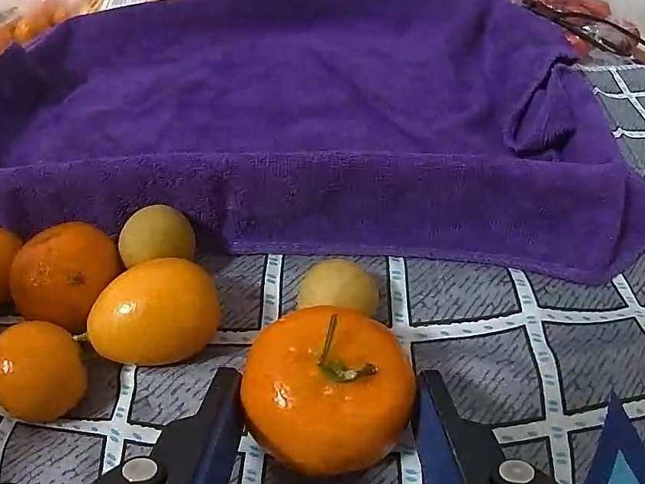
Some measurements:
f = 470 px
<question>Would the stemmed tangerine be narrow enough for fingers opened to 2.2 centimetres? Reply YES or NO.</question>
<answer>NO</answer>
<question>Starting from the stemmed tangerine, which way in the image do you go to reach the yellow oval fruit at column 156, row 312: up or down?</question>
<answer>up</answer>
<question>relative to the stemmed tangerine, is the yellow oval fruit at column 156, row 312 left or right in the picture?</question>
<answer>left</answer>
